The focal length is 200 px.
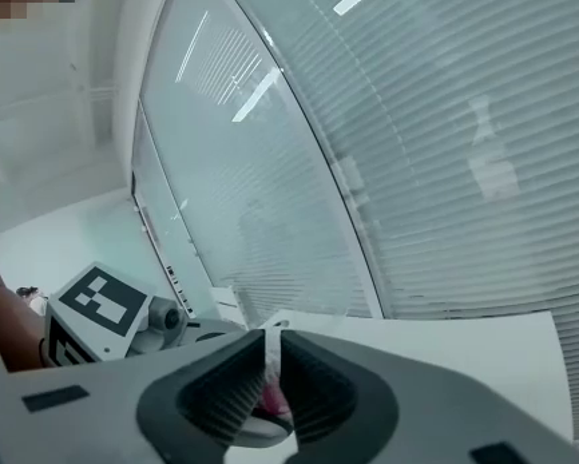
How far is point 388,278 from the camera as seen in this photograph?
465mm

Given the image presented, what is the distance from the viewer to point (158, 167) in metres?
1.20

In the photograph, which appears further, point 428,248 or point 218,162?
point 218,162

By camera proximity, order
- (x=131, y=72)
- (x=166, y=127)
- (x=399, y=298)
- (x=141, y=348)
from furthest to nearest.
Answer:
(x=131, y=72)
(x=166, y=127)
(x=399, y=298)
(x=141, y=348)

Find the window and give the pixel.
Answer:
(487, 146)

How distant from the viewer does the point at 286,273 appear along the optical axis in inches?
27.25

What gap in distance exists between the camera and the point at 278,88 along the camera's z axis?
1.416 feet

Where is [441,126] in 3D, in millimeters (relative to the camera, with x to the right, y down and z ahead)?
(269, -180, 284)

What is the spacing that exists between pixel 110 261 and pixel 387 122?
11.111ft

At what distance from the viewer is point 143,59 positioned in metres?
0.84

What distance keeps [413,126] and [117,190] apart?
3.48 metres

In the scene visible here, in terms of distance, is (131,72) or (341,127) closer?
(341,127)

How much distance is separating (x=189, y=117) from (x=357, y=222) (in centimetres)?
81.3

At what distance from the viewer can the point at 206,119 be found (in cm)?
67.3

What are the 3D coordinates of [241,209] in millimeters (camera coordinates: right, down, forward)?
(-177, -84, 727)

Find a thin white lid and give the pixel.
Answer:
(276,345)

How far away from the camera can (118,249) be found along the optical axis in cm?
232.1

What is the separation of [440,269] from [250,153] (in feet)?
1.93

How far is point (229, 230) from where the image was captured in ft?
2.77
